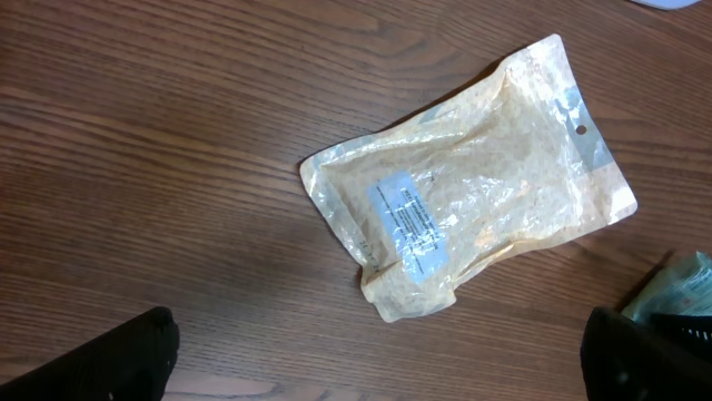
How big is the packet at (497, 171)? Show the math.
Physical size ≈ 22.1 cm
Opposite edges: (346, 247), (593, 123)
Apparent size = √((593 − 346)² + (247 − 123)²) = 276 px
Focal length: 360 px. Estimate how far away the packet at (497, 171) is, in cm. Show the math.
Depth = focal length × physical size / apparent size = 360 × 22.1 / 276 = 28.8 cm
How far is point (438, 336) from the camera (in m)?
0.298
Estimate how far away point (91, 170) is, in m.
0.236
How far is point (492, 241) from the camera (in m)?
0.276
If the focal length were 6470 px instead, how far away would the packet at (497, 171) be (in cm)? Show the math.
Depth = focal length × physical size / apparent size = 6470 × 22.1 / 276 = 518.1 cm
